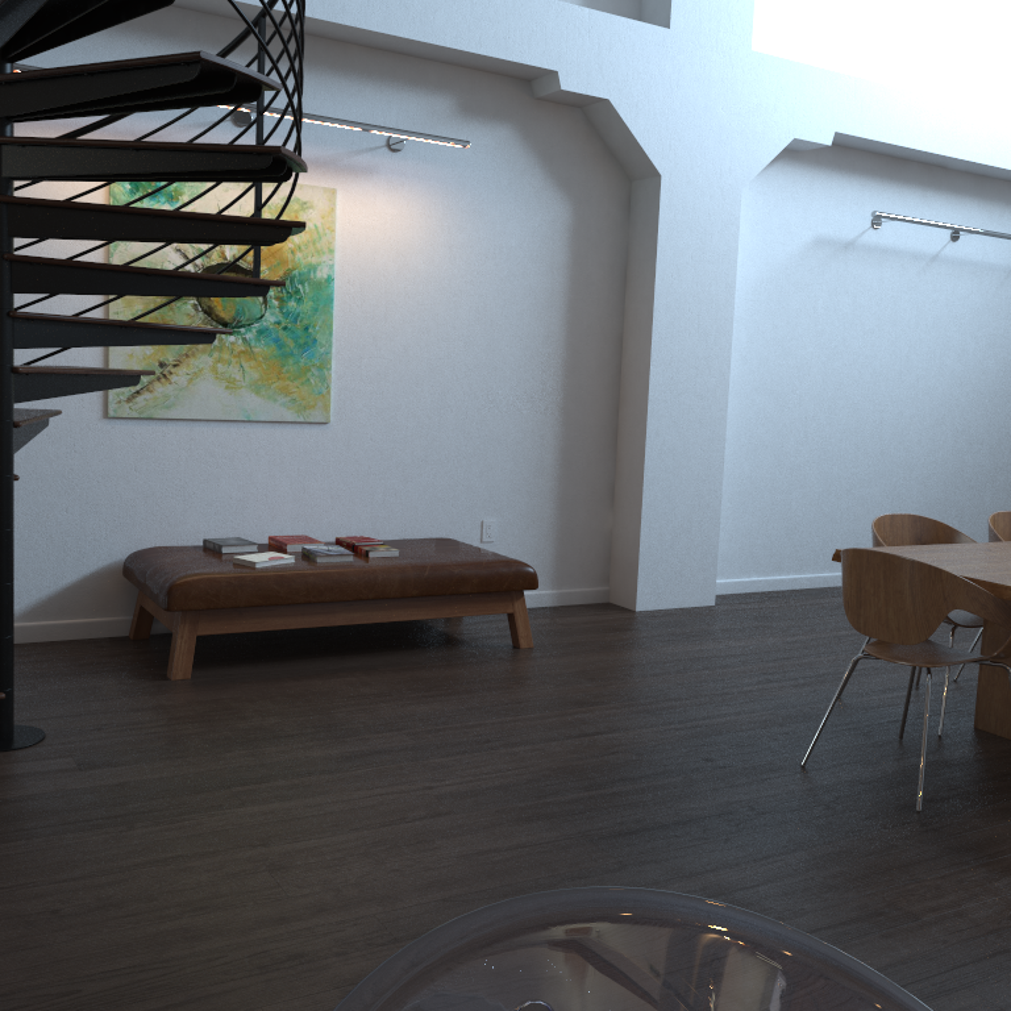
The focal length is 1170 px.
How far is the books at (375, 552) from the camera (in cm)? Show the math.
Opposite edges: (355, 553), (399, 551)
Actual span ≈ 21.7 cm
Span in the image = √((399 - 355)² + (553 - 551)²) = 44 px
Depth = focal length × actual span / span in the image = 1170 × 21.7 / 44 = 577.0 cm
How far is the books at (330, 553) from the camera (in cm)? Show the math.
Opposite edges: (301, 553), (352, 553)
Actual span ≈ 24.4 cm
Span in the image = 352 - 301 = 51 px
Depth = focal length × actual span / span in the image = 1170 × 24.4 / 51 = 559.8 cm
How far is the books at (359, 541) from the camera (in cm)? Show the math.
Opposite edges: (337, 544), (383, 541)
Actual span ≈ 23.6 cm
Span in the image = √((383 - 337)² + (544 - 541)²) = 46 px
Depth = focal length × actual span / span in the image = 1170 × 23.6 / 46 = 600.3 cm
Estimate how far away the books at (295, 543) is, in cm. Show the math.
Opposite edges: (268, 543), (323, 543)
Actual span ≈ 27.7 cm
Span in the image = 323 - 268 = 55 px
Depth = focal length × actual span / span in the image = 1170 × 27.7 / 55 = 589.3 cm
